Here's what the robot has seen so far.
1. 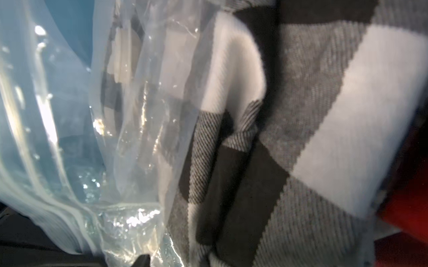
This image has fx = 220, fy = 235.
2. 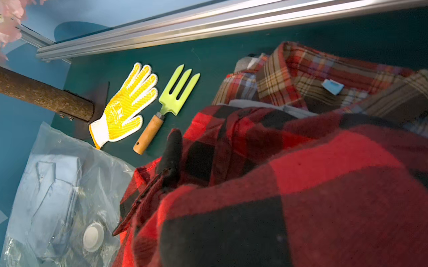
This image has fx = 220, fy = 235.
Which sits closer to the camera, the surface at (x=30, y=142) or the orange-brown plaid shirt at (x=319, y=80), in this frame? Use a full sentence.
Comparing how far the surface at (x=30, y=142) and the orange-brown plaid shirt at (x=319, y=80) are from the camera, the nearer is the orange-brown plaid shirt at (x=319, y=80).

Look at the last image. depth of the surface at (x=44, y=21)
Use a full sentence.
The camera sees the surface at (x=44, y=21) at a depth of 62.7cm.

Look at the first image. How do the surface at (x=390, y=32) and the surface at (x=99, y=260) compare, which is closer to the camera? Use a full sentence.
Of the surface at (x=99, y=260) and the surface at (x=390, y=32), the one nearer the lens is the surface at (x=390, y=32).

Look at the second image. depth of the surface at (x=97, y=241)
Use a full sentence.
The surface at (x=97, y=241) appears at a camera distance of 46.3cm.

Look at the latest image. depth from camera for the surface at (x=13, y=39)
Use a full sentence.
The depth of the surface at (x=13, y=39) is 38.2cm.

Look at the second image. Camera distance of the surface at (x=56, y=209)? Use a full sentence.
The camera sees the surface at (x=56, y=209) at a depth of 55.5cm.

